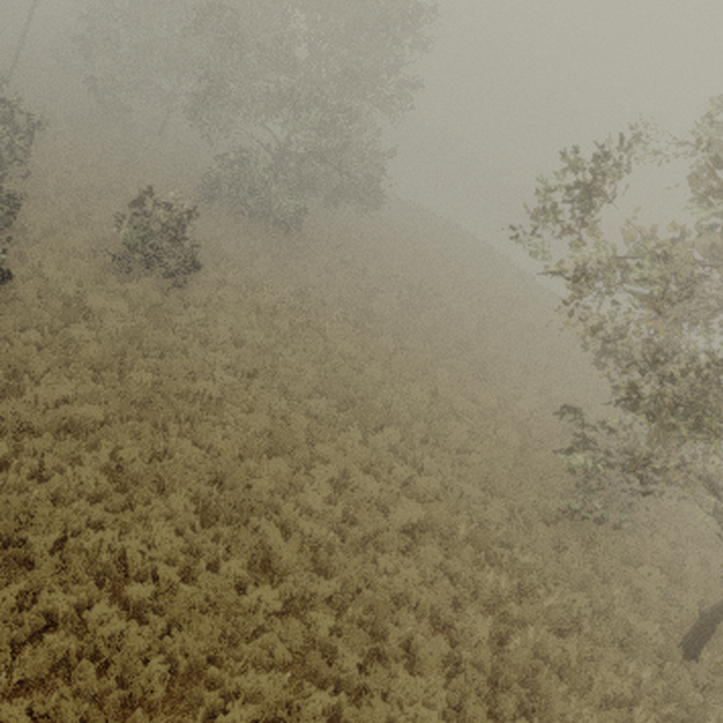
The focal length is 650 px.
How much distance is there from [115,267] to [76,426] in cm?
774

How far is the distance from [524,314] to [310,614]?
77.9 ft

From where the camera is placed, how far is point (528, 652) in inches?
443

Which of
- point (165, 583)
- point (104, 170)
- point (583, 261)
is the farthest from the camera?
point (104, 170)

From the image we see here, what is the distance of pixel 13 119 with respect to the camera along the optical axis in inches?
847

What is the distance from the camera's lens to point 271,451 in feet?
47.3

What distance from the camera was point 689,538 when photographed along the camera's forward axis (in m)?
18.2

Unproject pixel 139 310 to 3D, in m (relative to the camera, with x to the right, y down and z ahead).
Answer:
(-6.10, -1.44, 17.30)

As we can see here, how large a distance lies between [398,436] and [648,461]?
670cm

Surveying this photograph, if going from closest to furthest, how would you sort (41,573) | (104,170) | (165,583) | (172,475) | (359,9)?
(41,573) → (165,583) → (172,475) → (359,9) → (104,170)

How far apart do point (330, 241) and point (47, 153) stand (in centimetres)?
1297

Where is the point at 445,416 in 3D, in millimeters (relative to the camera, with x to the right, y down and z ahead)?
(2255, 1430, 18715)

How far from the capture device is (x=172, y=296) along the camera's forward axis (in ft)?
59.1

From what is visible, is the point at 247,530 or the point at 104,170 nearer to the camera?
the point at 247,530

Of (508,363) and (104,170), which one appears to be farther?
(104,170)

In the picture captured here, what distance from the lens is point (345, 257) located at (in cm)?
2833

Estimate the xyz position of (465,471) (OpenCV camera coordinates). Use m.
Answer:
(2.41, 2.53, 16.19)

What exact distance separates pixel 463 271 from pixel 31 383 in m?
26.7

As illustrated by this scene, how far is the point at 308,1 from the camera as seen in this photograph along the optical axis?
25973 millimetres

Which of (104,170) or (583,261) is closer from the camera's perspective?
(583,261)

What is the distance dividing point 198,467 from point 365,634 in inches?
173
